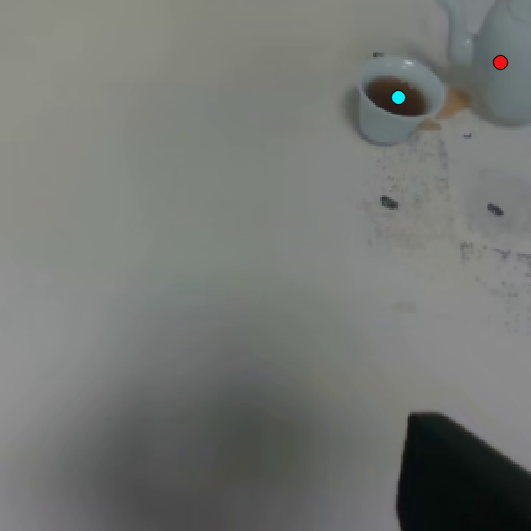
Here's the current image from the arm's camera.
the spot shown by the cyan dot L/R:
right
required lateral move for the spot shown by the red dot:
right
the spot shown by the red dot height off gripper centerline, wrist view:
0.024 m up
